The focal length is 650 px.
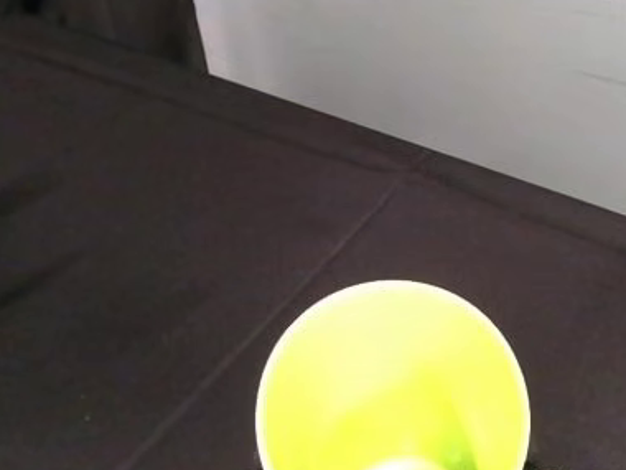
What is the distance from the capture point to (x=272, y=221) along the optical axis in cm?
46.0

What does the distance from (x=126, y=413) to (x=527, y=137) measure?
0.577m

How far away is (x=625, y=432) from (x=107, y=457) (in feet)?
0.853

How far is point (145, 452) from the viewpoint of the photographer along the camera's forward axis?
0.335 m

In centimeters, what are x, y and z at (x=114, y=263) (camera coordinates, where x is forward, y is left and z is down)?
(44.5, 13.3, 1.9)

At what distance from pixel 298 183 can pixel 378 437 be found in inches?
12.72

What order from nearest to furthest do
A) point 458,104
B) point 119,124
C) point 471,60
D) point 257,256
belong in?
point 257,256 → point 119,124 → point 471,60 → point 458,104

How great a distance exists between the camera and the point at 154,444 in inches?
13.32

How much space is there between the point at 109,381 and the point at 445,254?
0.712 feet

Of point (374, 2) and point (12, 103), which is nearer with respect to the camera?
point (12, 103)

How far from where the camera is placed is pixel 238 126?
559mm

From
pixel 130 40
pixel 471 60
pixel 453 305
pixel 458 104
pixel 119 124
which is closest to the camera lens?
pixel 453 305

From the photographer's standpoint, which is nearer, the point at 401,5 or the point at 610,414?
the point at 610,414

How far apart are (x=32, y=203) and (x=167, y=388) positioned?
0.221 meters

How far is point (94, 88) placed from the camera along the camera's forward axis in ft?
2.077

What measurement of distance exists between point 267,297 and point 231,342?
39mm

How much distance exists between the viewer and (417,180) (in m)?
0.478

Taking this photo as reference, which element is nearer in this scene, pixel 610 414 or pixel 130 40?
pixel 610 414

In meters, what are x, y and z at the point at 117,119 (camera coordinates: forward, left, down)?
(0.584, 0.172, -0.102)

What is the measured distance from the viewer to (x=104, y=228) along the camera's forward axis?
47.3cm

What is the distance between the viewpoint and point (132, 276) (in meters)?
0.433

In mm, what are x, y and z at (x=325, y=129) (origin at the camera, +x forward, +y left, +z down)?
(541, -11, -88)

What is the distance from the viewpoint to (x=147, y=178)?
0.512 meters
